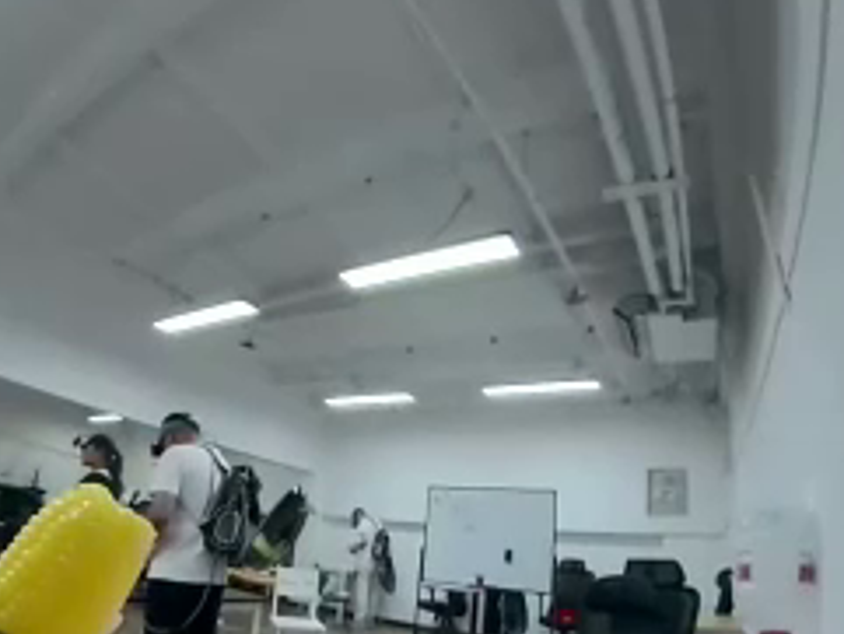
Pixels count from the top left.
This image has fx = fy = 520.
the whiteboard @ column 481, row 534 measured width (metres): 1.12
